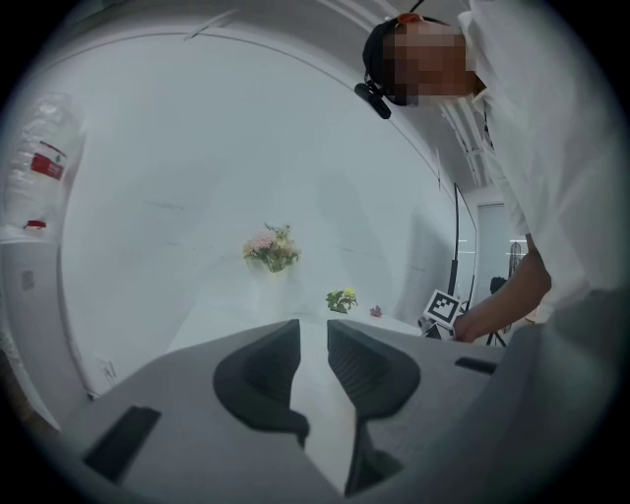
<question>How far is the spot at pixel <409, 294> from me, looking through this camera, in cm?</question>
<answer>98.4 cm</answer>
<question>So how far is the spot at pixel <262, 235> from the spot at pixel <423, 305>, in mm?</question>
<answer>1503 mm</answer>
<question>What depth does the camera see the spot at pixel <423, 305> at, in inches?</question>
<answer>44.8 in</answer>
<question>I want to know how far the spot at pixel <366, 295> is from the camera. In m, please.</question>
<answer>0.758 m</answer>
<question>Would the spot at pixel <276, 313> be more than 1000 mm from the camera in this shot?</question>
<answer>no</answer>
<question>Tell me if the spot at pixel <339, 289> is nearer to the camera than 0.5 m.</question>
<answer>no</answer>
